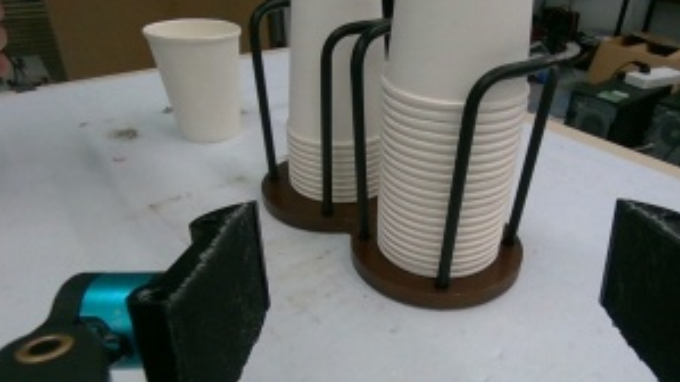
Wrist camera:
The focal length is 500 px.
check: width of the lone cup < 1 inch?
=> No
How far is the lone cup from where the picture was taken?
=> 16.0 inches
